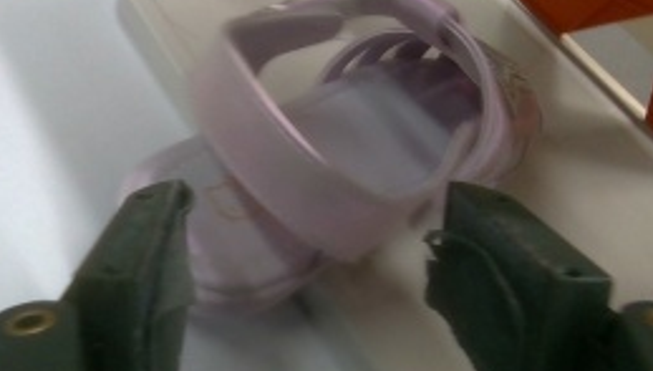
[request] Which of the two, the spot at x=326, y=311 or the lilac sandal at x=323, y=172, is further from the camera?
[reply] the spot at x=326, y=311
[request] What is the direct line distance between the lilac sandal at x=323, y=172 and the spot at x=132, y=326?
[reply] about 0.054 meters
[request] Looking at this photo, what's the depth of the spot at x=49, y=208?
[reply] about 0.153 meters
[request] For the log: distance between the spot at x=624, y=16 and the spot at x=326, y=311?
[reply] about 0.258 meters
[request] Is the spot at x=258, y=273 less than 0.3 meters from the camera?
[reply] yes
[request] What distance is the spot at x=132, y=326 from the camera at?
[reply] about 0.067 meters
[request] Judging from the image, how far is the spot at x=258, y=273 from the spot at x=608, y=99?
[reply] about 0.267 meters
